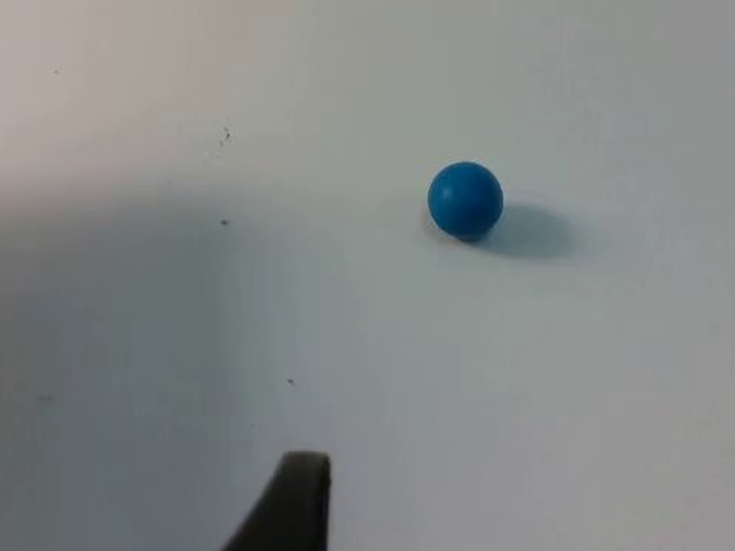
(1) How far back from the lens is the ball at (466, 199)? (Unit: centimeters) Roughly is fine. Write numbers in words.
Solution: Forty-eight centimetres.
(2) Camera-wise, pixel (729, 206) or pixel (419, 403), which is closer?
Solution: Pixel (419, 403).
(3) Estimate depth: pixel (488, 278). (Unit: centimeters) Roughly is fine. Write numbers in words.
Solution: Forty-nine centimetres.
